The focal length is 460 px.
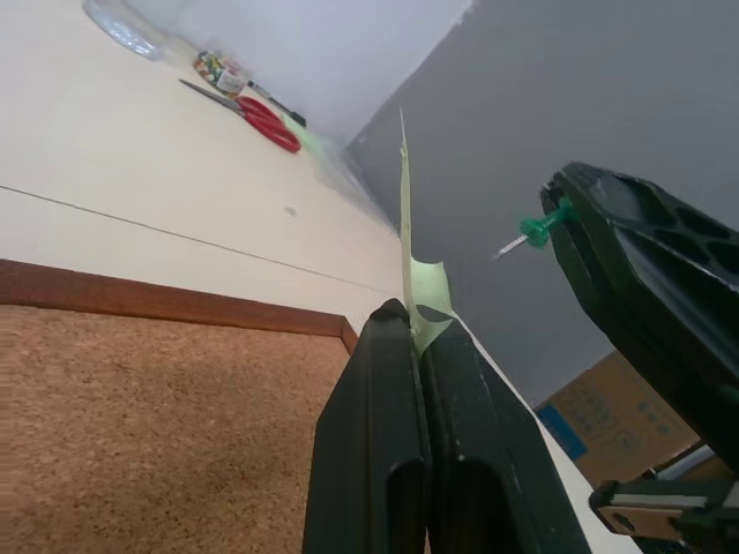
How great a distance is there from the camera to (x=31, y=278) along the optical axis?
5.87 inches

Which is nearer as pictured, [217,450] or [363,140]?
[217,450]

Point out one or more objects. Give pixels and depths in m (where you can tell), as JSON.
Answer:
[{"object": "dark green pushpin", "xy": [532, 229], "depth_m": 0.097}, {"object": "green note", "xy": [407, 219]}]

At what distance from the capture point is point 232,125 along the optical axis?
47.5 centimetres

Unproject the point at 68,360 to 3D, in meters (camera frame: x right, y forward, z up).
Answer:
(-0.095, 0.141, -0.026)

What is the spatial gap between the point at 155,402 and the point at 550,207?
0.137m

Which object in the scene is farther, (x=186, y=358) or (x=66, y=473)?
(x=186, y=358)

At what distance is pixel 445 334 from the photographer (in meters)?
0.078

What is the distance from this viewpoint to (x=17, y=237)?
0.173 meters

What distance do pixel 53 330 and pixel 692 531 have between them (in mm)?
184

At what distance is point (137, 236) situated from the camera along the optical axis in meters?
0.231

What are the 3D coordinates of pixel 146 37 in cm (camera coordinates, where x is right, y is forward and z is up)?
(-21.1, 42.0, 22.8)

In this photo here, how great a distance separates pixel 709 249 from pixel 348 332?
0.230 meters

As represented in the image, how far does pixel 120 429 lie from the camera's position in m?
0.137

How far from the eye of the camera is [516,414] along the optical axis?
65mm

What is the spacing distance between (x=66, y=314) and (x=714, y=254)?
0.180 metres

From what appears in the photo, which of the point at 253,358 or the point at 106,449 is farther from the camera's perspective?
the point at 253,358

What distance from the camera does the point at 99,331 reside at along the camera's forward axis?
15.7 cm
